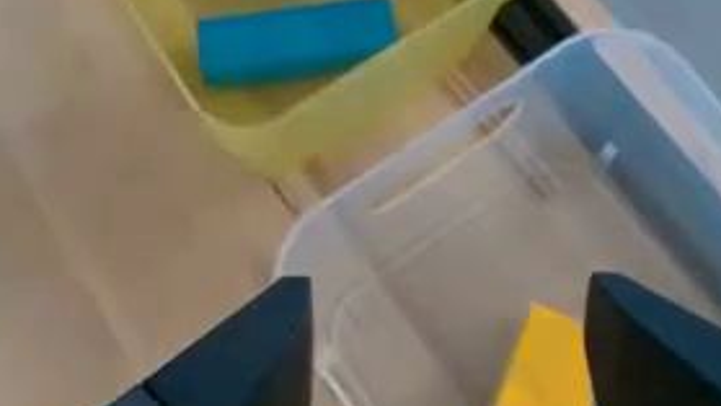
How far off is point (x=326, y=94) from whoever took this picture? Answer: 27.8 cm
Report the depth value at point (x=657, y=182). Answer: 31.7 cm
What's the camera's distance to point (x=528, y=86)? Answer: 31.0 cm
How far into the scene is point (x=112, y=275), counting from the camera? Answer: 30.9 cm
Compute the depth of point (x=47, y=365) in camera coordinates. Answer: 29.8 cm
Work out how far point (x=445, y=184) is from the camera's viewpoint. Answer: 32.2 cm
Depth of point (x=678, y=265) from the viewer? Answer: 31.1 cm
